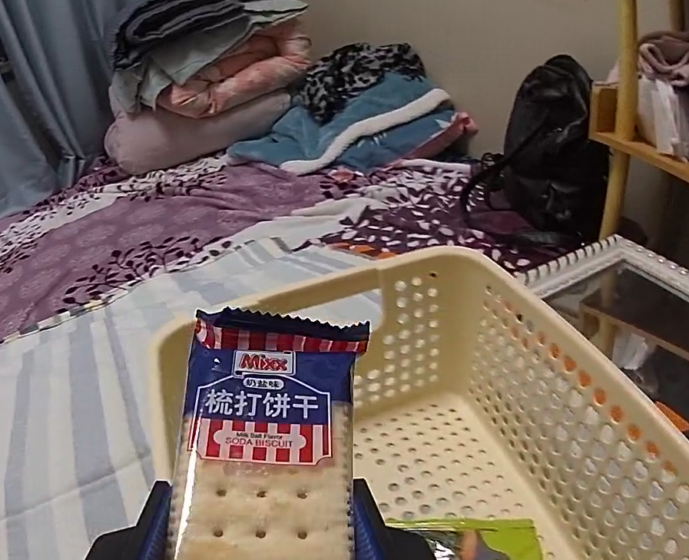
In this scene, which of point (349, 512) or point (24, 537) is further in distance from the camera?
point (24, 537)

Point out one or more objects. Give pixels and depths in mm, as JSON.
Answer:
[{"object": "cream basket", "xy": [608, 449], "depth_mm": 176}, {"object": "green packet", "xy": [485, 549], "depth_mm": 174}, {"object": "blue soda biscuit pack", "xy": [263, 526], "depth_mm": 95}]

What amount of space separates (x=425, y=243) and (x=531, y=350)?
528mm

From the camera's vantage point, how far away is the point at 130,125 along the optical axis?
1.231 m

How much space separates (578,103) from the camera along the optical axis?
0.669 metres

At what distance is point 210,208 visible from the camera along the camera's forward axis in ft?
3.169

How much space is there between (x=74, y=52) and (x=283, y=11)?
68.6 centimetres

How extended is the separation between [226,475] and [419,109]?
3.808 feet

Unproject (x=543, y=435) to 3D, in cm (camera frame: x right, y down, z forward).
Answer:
(10.8, 7.6, 22.4)

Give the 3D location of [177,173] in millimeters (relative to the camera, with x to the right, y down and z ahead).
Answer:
(-446, -308, 1229)

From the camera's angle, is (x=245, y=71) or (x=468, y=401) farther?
(x=245, y=71)

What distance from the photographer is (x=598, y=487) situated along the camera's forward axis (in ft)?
0.594

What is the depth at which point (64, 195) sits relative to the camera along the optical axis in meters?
1.212

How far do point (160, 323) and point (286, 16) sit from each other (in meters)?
1.074

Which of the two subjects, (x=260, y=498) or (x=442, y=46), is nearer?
(x=260, y=498)

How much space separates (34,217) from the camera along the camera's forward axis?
1135 millimetres

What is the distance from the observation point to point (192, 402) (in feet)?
0.377

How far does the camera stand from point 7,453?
29.5 cm
